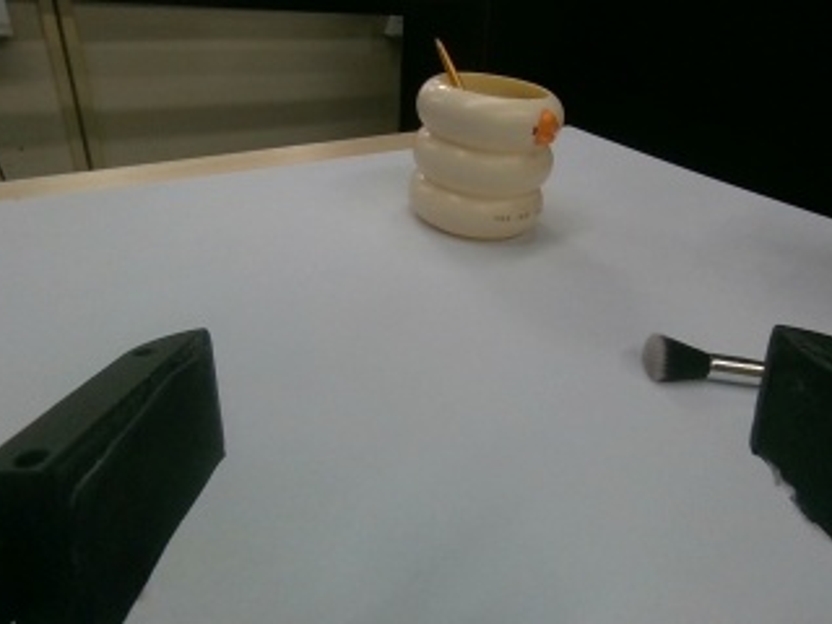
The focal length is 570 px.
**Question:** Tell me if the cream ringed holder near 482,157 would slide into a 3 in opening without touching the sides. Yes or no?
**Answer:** No.

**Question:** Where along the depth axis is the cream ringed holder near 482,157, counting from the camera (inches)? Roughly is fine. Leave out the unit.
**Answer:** 15

